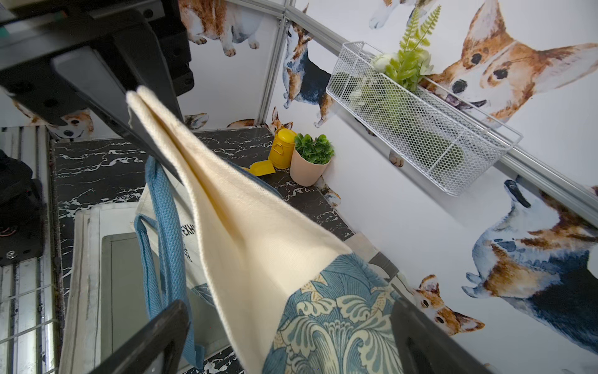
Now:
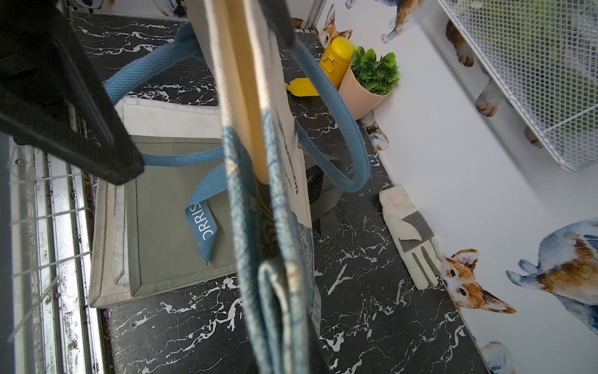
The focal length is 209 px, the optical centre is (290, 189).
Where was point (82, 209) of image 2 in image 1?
[49, 322]
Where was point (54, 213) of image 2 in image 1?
[17, 333]
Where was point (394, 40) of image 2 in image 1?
[323, 125]
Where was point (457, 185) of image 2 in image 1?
[400, 222]
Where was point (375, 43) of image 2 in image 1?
[311, 128]
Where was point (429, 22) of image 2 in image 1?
[342, 112]
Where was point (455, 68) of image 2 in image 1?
[368, 138]
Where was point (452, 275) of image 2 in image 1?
[426, 305]
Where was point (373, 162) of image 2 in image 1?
[332, 217]
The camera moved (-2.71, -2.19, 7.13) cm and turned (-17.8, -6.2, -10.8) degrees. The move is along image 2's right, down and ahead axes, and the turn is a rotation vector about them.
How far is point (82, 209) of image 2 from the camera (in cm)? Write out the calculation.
Match in image 1: (49, 322)
Lens distortion: small, but non-square pixels can throw off triangulation
Depth by eye ~ 35.9 cm
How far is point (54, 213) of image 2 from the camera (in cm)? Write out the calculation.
Match in image 1: (17, 333)
Lens distortion: small, but non-square pixels can throw off triangulation
Depth by eye ~ 34.4 cm
